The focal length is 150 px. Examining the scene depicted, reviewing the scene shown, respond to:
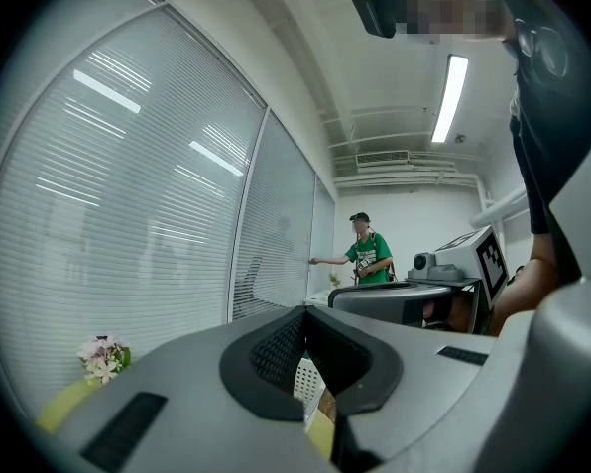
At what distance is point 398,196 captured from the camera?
2.457 meters

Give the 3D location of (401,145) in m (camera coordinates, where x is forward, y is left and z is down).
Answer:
(2.101, -1.908, -1.672)

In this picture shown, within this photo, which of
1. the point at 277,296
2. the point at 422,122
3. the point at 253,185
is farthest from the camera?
the point at 422,122

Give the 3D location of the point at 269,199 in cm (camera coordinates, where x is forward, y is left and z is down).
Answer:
(106.2, 19.2, -26.6)

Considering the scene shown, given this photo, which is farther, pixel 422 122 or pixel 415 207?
pixel 415 207

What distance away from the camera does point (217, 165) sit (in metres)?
0.691

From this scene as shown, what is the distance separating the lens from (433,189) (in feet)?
7.213

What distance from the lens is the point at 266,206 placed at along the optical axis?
3.393 ft

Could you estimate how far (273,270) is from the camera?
3.658ft

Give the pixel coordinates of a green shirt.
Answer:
[369, 256]

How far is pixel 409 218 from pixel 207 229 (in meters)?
2.991

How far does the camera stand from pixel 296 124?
1.378 metres

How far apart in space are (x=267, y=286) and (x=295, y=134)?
1.451 meters

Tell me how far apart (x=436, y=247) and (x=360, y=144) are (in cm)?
231.8

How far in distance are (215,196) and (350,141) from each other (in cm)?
221.3

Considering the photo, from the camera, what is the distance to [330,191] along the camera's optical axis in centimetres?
242.9

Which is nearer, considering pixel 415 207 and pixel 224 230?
pixel 224 230

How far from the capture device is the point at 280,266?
1.190 m
